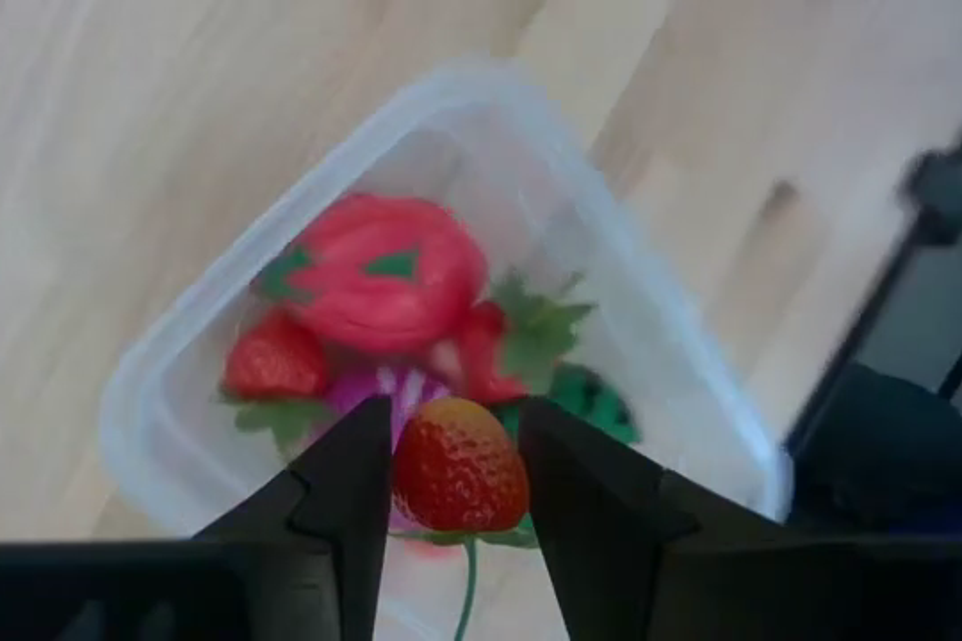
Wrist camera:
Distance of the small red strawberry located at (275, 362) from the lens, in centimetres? The camera is 18.4 centimetres from the small red strawberry located at (275, 362).
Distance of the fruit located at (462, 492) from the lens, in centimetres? The camera is 10.6 centimetres from the fruit located at (462, 492).
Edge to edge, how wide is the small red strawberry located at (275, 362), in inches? About 1.2 inches across.
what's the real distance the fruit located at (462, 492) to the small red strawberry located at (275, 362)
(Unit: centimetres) That's roughly 9.6 centimetres.
